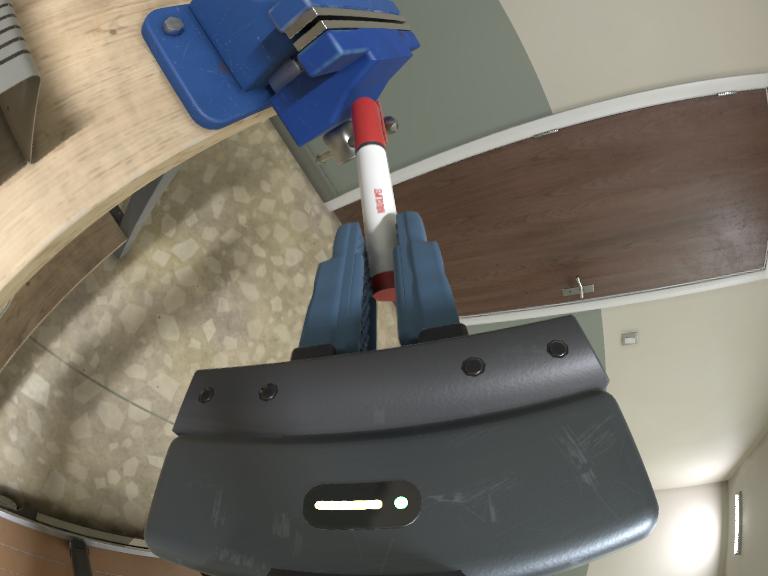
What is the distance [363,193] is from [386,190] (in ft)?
0.039

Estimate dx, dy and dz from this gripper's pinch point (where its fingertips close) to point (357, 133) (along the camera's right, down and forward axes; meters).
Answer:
(-0.015, -0.069, 0.024)

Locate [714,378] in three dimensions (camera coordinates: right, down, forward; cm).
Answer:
(196.0, 53.7, 118.3)

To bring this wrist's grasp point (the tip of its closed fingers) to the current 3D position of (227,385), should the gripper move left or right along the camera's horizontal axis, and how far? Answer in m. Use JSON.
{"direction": "left", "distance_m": 0.037}

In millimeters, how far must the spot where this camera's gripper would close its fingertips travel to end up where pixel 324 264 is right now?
41

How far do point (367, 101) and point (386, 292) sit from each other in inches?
5.02

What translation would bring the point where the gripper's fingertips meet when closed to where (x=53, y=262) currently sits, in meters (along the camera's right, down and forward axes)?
(-0.749, -0.037, 0.320)

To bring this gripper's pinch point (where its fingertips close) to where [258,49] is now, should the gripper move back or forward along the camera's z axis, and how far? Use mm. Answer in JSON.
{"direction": "forward", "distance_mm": 30}

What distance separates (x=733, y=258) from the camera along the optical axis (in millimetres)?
820

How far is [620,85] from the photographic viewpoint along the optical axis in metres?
0.723

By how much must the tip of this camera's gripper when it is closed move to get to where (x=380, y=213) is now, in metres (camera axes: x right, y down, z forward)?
(-0.001, -0.014, 0.001)

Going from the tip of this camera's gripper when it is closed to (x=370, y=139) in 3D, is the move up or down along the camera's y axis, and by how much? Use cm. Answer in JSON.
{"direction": "up", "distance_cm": 6.2}

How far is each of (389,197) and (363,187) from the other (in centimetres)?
1.5

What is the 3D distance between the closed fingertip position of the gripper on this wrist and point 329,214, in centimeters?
148.9

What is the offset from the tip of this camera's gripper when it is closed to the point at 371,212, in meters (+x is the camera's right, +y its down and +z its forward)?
(-0.006, -0.015, 0.002)

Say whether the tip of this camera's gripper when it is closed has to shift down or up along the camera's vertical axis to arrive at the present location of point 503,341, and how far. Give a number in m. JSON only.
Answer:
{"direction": "down", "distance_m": 0.032}

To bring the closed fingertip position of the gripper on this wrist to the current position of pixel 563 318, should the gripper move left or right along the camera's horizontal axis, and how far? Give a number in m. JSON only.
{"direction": "right", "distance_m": 0.039}

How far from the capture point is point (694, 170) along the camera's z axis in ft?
2.453

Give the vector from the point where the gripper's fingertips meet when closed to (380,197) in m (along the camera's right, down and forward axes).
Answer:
(-0.001, -0.023, 0.004)

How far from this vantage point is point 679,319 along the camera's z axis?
1.123 metres
